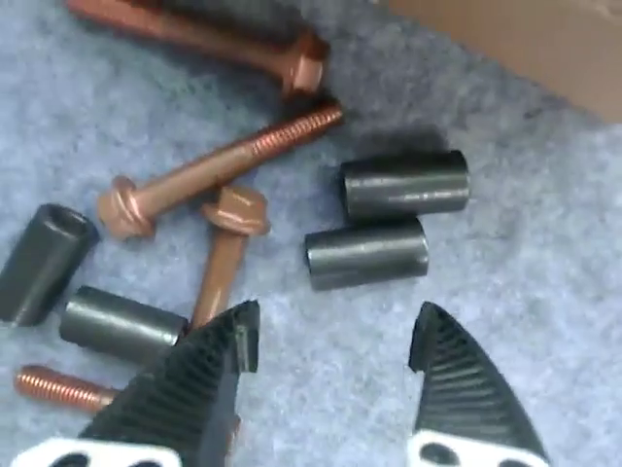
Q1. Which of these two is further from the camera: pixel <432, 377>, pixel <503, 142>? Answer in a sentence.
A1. Given pixel <432, 377> and pixel <503, 142>, the farther one from the lens is pixel <503, 142>.

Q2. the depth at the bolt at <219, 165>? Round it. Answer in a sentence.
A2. The distance between the lens and the bolt at <219, 165> is 13 cm.

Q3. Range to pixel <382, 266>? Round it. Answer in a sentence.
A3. The camera sees pixel <382, 266> at a depth of 13 cm.

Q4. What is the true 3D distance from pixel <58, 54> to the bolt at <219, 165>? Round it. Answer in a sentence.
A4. A straight line from pixel <58, 54> to the bolt at <219, 165> would be 6 cm long.

